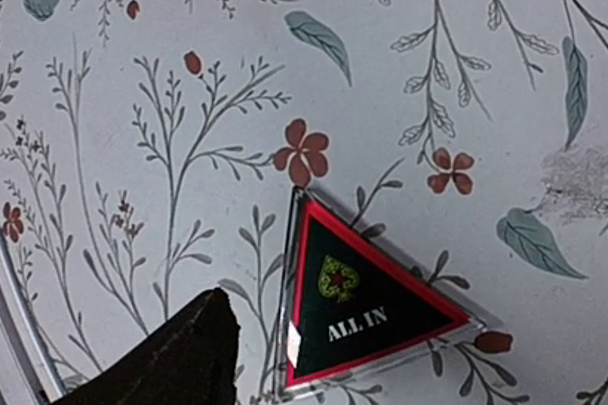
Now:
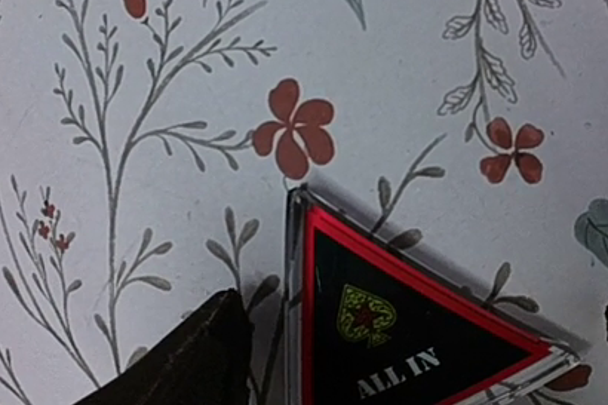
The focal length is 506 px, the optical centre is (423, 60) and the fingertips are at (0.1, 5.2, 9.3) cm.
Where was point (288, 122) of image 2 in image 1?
[297, 148]
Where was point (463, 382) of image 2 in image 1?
[404, 335]
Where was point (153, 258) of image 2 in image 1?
[200, 241]
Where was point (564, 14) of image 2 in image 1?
[492, 74]
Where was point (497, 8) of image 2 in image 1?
[443, 70]
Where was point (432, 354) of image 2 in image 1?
[382, 312]
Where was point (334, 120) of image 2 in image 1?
[328, 147]
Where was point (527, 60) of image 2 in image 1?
[463, 107]
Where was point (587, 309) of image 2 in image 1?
[507, 289]
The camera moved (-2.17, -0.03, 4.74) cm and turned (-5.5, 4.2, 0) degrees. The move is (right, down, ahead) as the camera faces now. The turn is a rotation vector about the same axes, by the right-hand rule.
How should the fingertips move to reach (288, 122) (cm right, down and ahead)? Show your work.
In image 1: (297, 148)
Lens distortion: too large to triangulate
Depth ~ 10.3 cm
Right of the camera = (x - centre x) * depth / focal length = (288 - 423) * 10.3 / 506 = -2.7 cm
Down from the camera = (y - centre y) * depth / focal length = (122 - 60) * 10.3 / 506 = 1.3 cm
Offset = (right, down, depth) - fingertips = (-2.7, 1.3, 10.3) - (0.1, 5.2, 9.3) = (-2.8, -3.9, 1.0) cm
Between the fingers? no
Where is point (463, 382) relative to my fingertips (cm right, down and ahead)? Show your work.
In image 1: (404, 335)
Lens distortion: too large to triangulate
Depth ~ 8.9 cm
Right of the camera ~ 0.8 cm
Down from the camera ~ 6.6 cm
Offset = (right, down, depth) - fingertips = (0.8, 6.6, 8.9) - (0.1, 5.2, 9.3) = (0.7, 1.4, -0.4) cm
Between the fingers? maybe
